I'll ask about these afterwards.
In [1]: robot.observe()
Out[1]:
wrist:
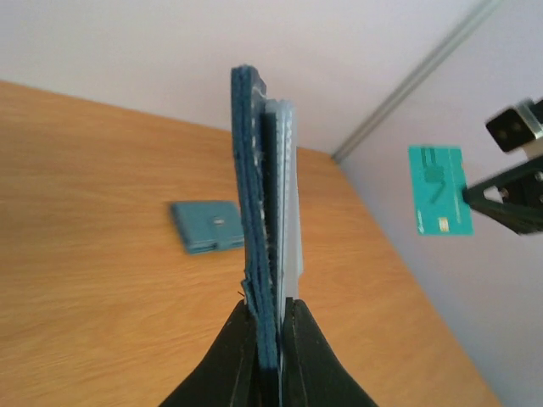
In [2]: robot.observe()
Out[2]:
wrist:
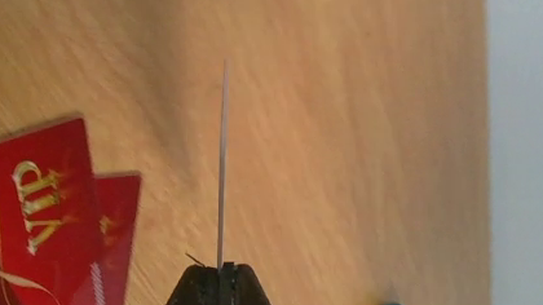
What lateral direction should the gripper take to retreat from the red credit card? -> right
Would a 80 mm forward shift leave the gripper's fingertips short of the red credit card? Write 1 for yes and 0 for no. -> 0
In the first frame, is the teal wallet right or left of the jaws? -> left
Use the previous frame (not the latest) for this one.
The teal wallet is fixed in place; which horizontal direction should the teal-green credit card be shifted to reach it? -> left
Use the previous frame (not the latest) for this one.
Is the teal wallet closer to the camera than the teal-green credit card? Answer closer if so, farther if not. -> farther
